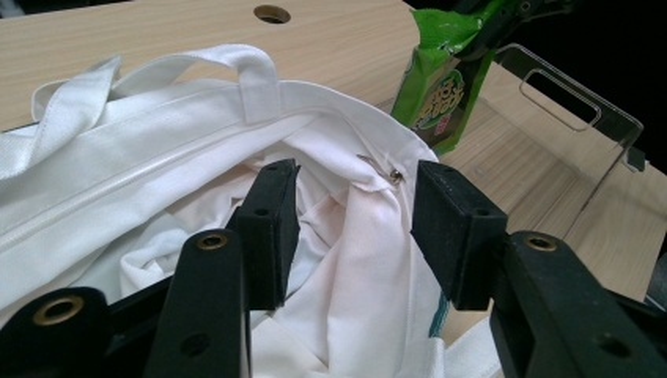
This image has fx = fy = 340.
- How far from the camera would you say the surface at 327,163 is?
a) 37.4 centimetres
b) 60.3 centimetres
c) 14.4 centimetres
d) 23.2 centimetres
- d)
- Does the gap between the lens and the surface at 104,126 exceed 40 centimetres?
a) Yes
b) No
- b)
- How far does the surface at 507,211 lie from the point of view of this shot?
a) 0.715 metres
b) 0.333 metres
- b)
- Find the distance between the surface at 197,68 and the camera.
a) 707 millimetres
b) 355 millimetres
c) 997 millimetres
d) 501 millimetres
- b)
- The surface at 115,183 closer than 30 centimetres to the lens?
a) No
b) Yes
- b)
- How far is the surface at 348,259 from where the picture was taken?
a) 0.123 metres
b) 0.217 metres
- b)
